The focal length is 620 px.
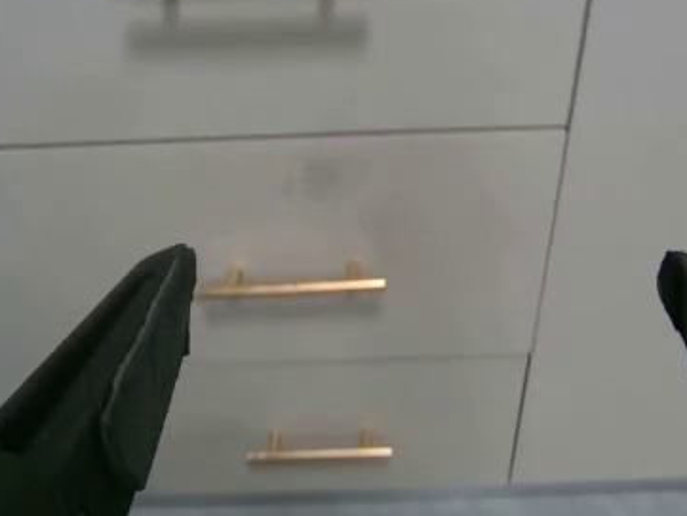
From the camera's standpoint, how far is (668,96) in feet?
1.378

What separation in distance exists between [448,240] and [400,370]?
16.8 centimetres

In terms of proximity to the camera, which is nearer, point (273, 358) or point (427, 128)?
point (427, 128)

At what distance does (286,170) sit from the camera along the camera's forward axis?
0.458 meters

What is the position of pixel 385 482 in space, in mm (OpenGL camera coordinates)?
(51, -276, -749)

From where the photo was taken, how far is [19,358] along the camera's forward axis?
60.0 centimetres

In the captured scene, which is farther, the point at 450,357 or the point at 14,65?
the point at 450,357

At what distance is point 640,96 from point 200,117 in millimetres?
302

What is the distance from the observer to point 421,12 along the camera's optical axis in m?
0.386

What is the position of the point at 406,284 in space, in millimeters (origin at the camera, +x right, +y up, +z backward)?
(54, -23, -530)

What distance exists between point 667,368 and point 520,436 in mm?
179

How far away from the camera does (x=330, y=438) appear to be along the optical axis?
0.684m

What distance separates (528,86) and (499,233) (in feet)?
0.406

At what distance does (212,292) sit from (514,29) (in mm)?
305

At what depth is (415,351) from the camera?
588 mm

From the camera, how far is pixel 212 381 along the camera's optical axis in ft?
2.039

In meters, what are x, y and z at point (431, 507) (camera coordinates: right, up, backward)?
(0.106, -0.304, -0.737)

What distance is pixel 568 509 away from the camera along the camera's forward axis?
0.710 m

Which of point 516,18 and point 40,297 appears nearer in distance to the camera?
point 516,18

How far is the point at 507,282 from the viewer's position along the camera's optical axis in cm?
53.0

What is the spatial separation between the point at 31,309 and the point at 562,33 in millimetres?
478
